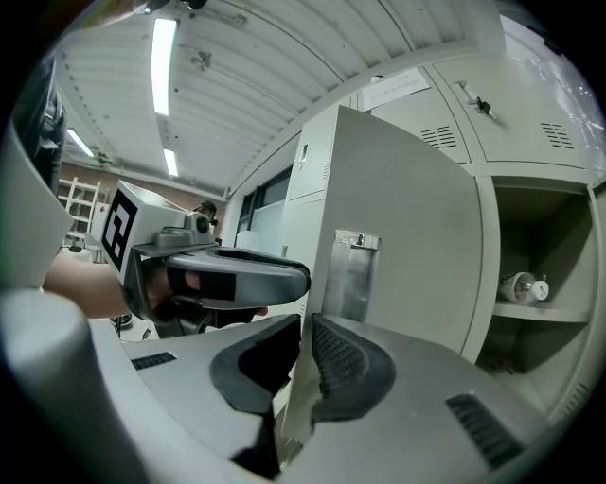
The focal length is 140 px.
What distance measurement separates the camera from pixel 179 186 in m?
3.260

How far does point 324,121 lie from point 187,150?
12.320 feet

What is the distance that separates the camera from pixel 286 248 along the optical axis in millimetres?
516

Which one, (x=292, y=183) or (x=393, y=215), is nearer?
(x=393, y=215)

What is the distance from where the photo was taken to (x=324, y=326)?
89mm

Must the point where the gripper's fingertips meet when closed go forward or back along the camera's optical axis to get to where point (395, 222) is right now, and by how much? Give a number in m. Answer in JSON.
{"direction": "forward", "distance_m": 0.022}

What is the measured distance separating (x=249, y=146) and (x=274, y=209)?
4.332 ft

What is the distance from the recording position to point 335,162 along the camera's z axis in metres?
0.127

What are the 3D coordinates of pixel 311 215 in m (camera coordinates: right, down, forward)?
(0.019, -0.089, 0.444)

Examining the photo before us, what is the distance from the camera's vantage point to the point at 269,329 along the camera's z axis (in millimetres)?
79

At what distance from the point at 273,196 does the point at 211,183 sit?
2.946 m

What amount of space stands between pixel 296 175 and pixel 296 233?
0.261 metres

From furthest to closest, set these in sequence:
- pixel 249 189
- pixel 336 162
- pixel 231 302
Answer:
pixel 249 189
pixel 336 162
pixel 231 302

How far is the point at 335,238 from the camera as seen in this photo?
124 millimetres

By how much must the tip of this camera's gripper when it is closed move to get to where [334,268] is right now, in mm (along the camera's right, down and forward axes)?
(32, -31, 17)

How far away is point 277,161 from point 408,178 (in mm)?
2538

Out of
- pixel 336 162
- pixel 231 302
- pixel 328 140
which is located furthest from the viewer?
pixel 328 140

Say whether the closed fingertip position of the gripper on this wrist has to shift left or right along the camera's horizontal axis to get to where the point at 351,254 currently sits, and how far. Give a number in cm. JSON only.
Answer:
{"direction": "right", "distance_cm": 4.8}

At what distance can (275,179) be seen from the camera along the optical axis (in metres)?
2.754

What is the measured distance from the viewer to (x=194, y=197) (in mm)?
3738

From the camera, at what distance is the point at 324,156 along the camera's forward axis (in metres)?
0.454

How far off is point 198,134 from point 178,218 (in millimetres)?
3349

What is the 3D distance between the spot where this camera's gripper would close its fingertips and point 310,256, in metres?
0.313

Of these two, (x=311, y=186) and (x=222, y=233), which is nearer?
(x=311, y=186)

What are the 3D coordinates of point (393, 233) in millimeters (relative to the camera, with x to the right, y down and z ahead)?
(86, -10, 128)

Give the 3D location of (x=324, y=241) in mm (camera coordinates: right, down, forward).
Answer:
(16, -2, 124)

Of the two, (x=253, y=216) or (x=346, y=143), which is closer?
(x=346, y=143)
